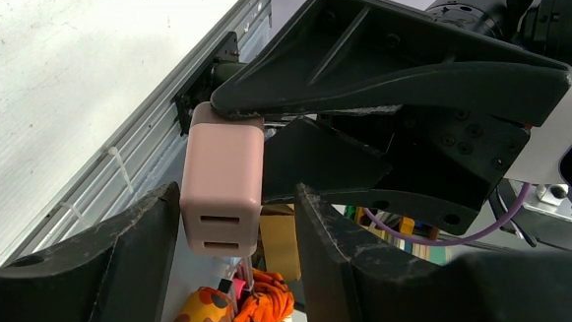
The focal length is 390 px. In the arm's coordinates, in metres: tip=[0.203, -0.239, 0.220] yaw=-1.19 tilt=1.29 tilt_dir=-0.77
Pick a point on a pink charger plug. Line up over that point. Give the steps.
Pink charger plug: pixel (221, 193)
Spot straight below the gripper: left of the image
Offset right in the image ≈ -0.024 m (as if seen from straight overhead; perspective puts the point's pixel right of the landing spot)
Offset up in the image ≈ 0.016 m
Image right, in the arm's axes = (cos(yaw), sin(yaw)) = (cos(-1.19), sin(-1.19)) = (0.372, -0.928)
Image up, in the arm's axes = (-sin(yaw), cos(yaw)) = (0.928, 0.372)
Move = offset right × image right + offset up × image up = -0.024 × (0.372, -0.928) + 0.016 × (0.928, 0.372) = (0.006, 0.028) m
New position = tip + move = (0.203, -0.239) + (0.006, 0.028) = (0.209, -0.211) m
Distance to move = √(0.006² + 0.028²) = 0.029 m
Lined up before moving (within 0.02 m)? 0.029 ≥ 0.02, so no
